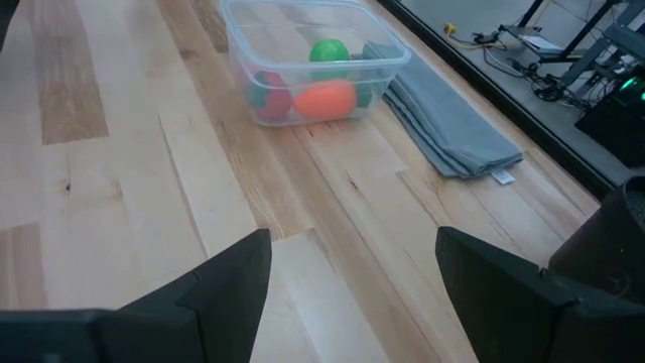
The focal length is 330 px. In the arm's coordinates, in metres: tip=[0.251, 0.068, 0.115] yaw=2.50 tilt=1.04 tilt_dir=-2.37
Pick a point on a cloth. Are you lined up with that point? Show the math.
Cloth: at (462, 144)
Where the gripper would land, going straight down: (285, 337)
Gap right in the picture: about 0.190 m
Gap up in the picture: about 0.218 m
Picture right, in the arm's axes = (cos(yaw), sin(yaw)) = (cos(2.50), sin(2.50)) = (-0.801, 0.598)
Picture up, in the arm's axes = (-sin(yaw), cos(yaw)) = (-0.598, -0.801)
Move = gap right * picture right + gap up * picture up = 0.190 * (-0.801, 0.598) + 0.218 * (-0.598, -0.801) = (-0.283, -0.061) m
New position = tip + move = (0.251, 0.068) + (-0.283, -0.061) = (-0.032, 0.007) m
Distance to move = sqrt((-0.283)^2 + (-0.061)^2) = 0.289 m
Lined up (within 0.02 m)? 0.289 >= 0.02, so no
